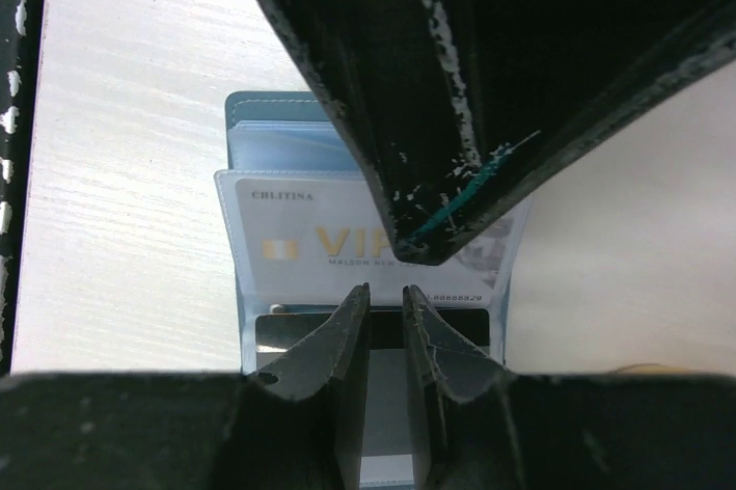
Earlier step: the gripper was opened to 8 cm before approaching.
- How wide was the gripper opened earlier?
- 8 cm
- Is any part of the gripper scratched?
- Yes, the dark part at the top has worn, scratched edges.
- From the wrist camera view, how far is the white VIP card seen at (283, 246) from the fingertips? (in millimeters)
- around 37 millimetres
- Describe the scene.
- A blue card holder lies open with a pale VIP card in a clear sleeve and another card with a black stripe below it. Dark gripper parts reach in from the top and bottom of the view. A bit of a yellowish object shows at the lower right.
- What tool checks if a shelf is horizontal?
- A spirit level
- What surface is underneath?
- It is a whitish surface with a faint wood-like grain.
